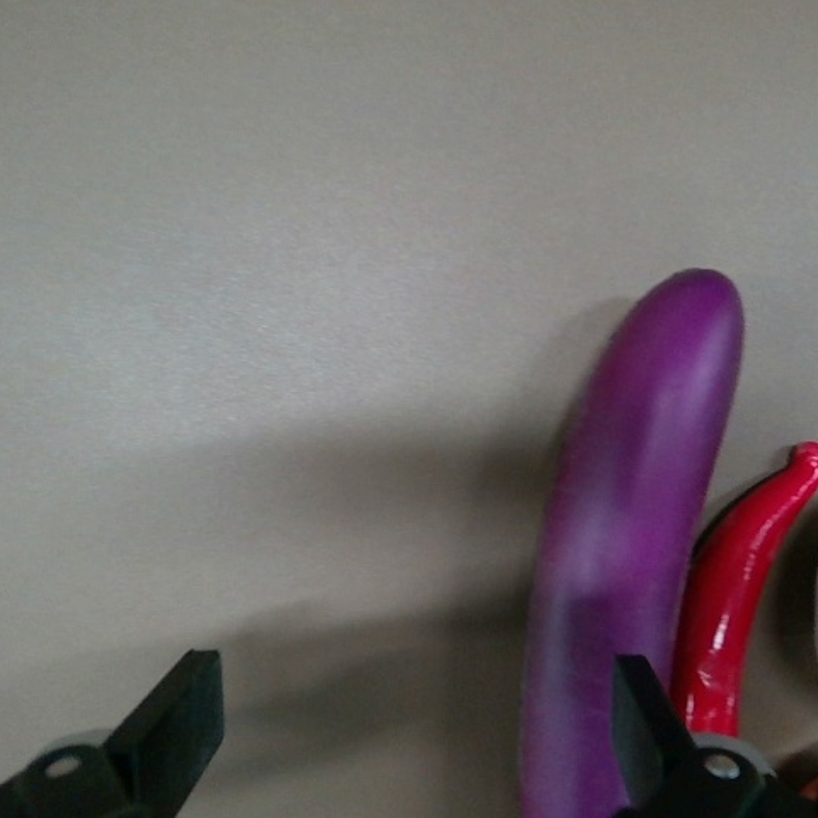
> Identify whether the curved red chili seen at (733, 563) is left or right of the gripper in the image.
right
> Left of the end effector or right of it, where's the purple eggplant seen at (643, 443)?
right
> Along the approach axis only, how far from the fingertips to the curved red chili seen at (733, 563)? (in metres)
0.024
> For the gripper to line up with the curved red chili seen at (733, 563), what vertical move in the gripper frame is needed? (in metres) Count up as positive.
0.019
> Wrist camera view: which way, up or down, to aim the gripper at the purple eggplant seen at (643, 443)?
up
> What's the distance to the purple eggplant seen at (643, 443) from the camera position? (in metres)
0.159
